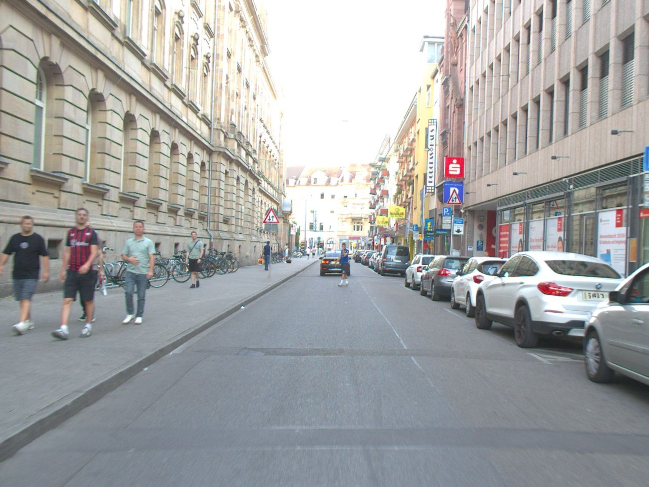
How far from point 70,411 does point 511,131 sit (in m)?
28.3

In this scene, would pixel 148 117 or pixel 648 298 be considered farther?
pixel 148 117

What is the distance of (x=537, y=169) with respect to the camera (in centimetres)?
2686

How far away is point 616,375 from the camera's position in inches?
326

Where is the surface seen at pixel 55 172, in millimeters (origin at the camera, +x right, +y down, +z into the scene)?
(-7145, -1795, 18540)

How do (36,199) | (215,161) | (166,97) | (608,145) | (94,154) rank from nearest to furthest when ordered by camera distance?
(36,199), (608,145), (94,154), (166,97), (215,161)

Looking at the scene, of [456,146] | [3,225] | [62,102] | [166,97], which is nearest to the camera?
[3,225]

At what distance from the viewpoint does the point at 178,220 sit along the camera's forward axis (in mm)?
32306

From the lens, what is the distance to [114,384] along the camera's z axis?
766 cm

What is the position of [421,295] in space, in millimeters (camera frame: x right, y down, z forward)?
(3572, 1822, 25113)

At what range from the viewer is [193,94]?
35.2 metres

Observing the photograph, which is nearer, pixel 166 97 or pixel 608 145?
pixel 608 145

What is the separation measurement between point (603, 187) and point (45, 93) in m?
15.9

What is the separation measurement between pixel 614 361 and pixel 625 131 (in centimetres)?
1254

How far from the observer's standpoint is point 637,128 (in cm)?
1803

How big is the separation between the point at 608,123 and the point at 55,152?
15.7 m

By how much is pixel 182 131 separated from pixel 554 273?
23.7 metres

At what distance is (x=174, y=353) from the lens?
10.4 meters

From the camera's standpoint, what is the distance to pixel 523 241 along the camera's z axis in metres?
28.8

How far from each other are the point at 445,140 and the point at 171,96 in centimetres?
2523

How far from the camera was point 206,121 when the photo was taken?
37772 millimetres

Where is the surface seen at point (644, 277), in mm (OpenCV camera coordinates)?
(3679, 369, 7747)

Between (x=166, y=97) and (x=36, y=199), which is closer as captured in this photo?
(x=36, y=199)
